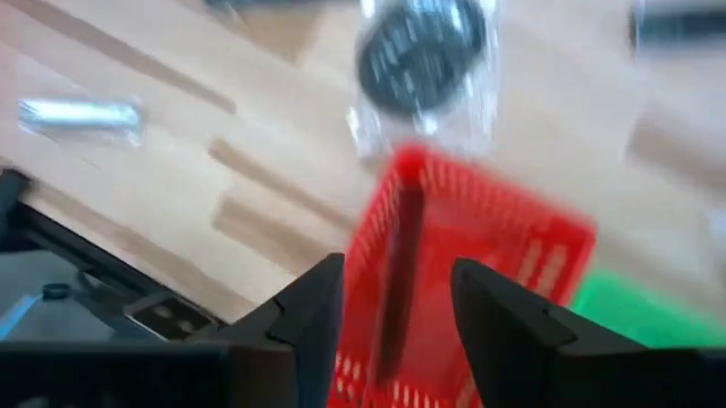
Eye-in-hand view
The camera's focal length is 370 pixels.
the slim dark stick near x=404, y=268 depth (from camera) (inches): 10
fingers-to-slim dark stick near x=404, y=268 vertical offset, tool frame (inches): 3 down
left/right shift for the red tray near x=500, y=249 (inches): 3 to the right
the slim dark stick near x=404, y=268 horizontal side vs hand: right
forward distance from the fingertips along the gripper's pointing direction to the red tray near x=500, y=249 (inches): 5
